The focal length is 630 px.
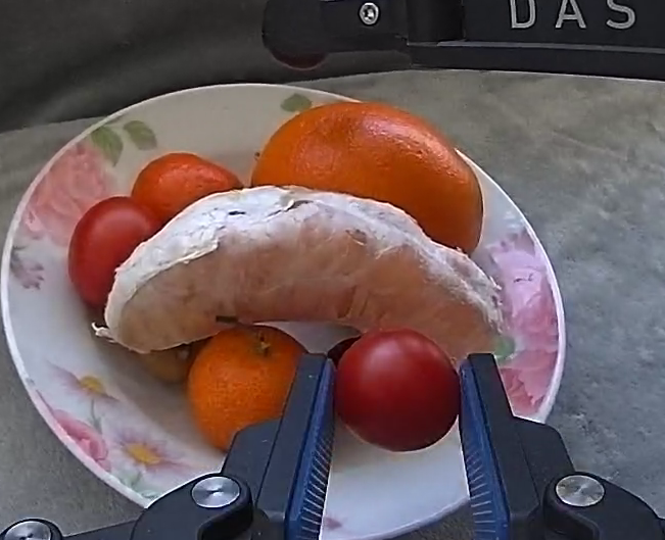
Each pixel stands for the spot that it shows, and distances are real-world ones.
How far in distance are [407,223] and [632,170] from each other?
21.5 centimetres

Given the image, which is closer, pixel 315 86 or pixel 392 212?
pixel 392 212

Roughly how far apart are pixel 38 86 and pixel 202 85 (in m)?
0.083

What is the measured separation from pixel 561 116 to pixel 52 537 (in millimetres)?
338

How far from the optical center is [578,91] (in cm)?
36.4

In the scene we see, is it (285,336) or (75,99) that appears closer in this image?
(285,336)

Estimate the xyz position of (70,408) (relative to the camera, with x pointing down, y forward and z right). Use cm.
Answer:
(3.6, 14.9, -6.7)

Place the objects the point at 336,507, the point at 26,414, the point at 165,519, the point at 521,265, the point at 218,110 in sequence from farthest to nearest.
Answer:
the point at 218,110, the point at 521,265, the point at 26,414, the point at 336,507, the point at 165,519

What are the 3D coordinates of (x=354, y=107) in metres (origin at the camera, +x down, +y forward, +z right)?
(-0.051, 0.195, 0.007)

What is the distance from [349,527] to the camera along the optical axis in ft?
0.468

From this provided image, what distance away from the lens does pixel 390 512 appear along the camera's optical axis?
148 mm

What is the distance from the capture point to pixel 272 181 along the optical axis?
19.2 cm

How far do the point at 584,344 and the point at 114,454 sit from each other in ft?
0.577

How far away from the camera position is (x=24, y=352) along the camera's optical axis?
15.2 cm

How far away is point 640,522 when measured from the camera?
71 mm

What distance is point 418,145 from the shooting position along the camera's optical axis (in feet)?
0.618

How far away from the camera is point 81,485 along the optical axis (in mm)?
163

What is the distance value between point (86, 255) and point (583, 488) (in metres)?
0.142

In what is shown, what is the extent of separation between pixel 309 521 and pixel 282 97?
0.195 m

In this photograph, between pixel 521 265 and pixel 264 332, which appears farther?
pixel 521 265

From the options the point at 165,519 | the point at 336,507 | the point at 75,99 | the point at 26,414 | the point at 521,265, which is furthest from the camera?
the point at 75,99

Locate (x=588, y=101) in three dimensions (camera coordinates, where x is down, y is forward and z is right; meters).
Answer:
(-0.104, 0.358, 0.159)

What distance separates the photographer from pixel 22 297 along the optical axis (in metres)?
0.164
